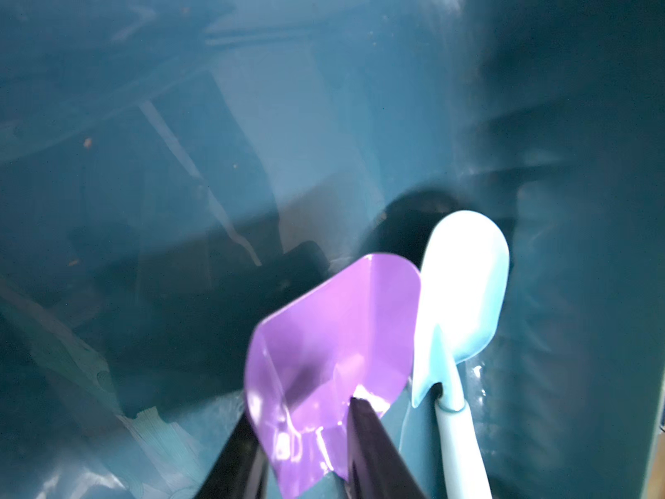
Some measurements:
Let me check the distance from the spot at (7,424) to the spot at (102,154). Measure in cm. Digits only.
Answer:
7.4
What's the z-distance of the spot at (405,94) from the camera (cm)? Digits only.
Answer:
10.5
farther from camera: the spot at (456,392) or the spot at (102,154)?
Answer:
spot at (456,392)
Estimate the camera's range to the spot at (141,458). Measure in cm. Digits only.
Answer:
8.7
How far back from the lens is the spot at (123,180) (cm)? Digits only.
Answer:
7.0
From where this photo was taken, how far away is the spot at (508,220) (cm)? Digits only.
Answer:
13.5
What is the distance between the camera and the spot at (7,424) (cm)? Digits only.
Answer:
6.8
